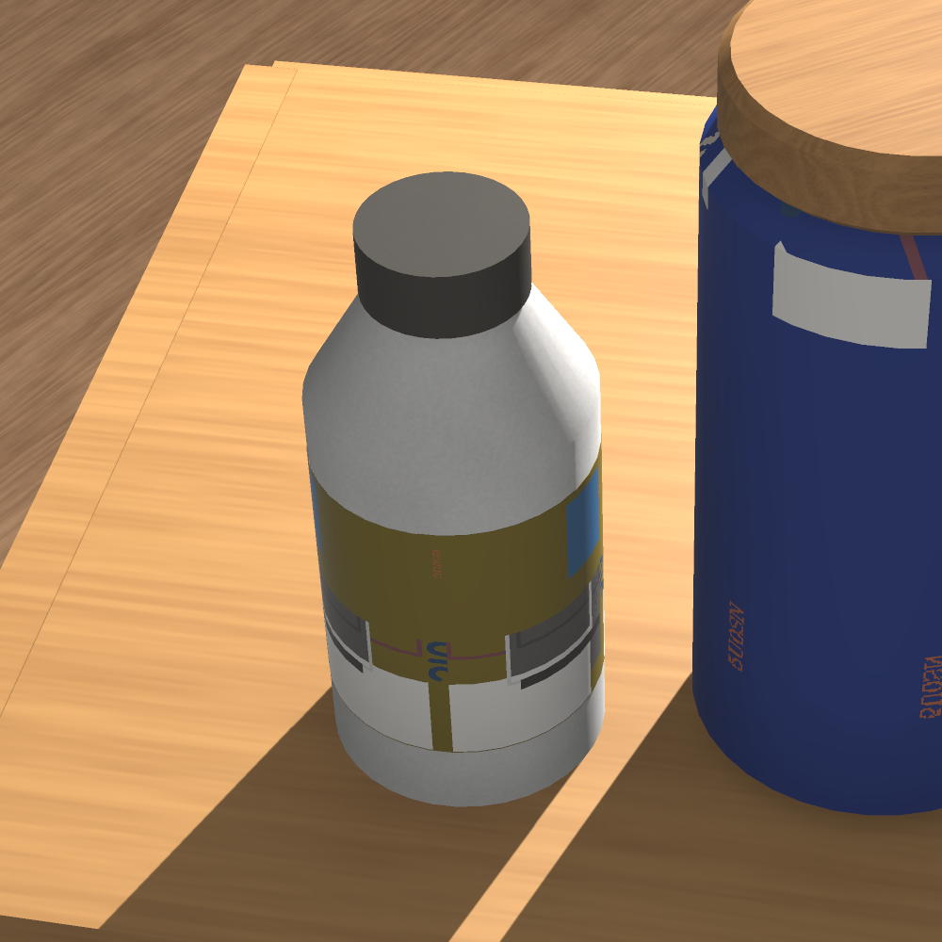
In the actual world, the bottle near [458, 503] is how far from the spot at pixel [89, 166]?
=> 100.5 inches
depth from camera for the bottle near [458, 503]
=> 19.2 inches
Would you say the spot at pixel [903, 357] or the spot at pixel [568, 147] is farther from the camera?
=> the spot at pixel [568, 147]
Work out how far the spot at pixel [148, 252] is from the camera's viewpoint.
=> 113.0 inches
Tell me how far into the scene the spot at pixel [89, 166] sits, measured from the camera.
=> 117.7 inches
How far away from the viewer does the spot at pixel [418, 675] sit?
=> 20.4 inches
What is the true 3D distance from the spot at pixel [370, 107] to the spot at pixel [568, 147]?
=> 2.1 inches
